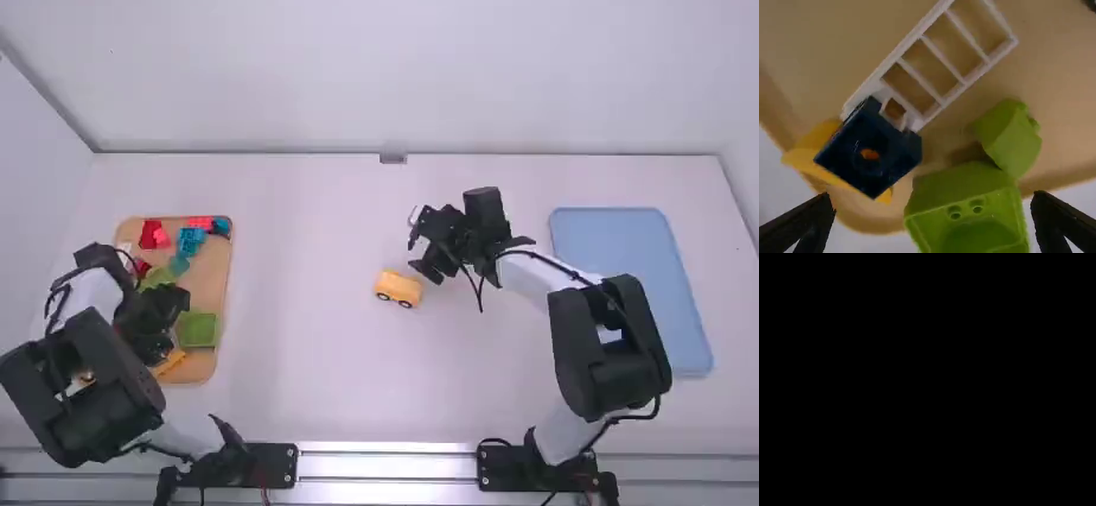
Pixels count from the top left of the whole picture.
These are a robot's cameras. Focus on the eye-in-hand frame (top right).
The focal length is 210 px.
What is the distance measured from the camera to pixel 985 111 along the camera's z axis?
135 millimetres

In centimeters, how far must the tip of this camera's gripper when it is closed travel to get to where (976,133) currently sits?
5.3

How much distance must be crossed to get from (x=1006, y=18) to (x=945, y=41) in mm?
36

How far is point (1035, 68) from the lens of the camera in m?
0.125

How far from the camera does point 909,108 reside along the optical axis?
0.393 ft

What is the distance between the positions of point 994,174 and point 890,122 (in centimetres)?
6.5

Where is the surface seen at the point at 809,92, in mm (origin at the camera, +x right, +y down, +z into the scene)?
(-75, -22, 125)

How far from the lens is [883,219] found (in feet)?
0.581

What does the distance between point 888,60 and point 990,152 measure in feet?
0.249

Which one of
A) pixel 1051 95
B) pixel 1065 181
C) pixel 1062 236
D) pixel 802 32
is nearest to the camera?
pixel 1062 236

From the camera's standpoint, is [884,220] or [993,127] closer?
[993,127]

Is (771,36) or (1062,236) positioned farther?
(771,36)

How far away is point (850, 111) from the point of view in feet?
0.395

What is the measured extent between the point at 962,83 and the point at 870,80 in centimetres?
5.3

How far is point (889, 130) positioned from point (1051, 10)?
10.8 centimetres

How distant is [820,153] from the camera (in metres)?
0.087

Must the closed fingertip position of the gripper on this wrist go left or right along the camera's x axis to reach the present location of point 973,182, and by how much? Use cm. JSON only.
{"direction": "right", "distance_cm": 2.3}

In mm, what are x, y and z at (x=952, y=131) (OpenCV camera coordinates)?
(14, 2, 142)

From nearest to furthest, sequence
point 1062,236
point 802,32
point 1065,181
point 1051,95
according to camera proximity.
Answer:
point 1062,236 → point 802,32 → point 1051,95 → point 1065,181

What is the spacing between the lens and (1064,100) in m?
0.135

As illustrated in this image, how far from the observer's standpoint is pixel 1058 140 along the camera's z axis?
149 mm

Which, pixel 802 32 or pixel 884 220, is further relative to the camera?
pixel 884 220

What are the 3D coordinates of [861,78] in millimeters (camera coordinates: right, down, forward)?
(-42, -30, 123)

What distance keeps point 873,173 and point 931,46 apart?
0.074 meters

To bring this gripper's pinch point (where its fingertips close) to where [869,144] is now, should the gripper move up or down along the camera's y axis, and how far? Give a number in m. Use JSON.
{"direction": "up", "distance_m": 0.027}

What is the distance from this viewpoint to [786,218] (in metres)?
0.068

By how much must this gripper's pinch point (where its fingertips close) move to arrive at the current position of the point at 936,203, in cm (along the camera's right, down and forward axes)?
(0.2, 0.6, 1.6)
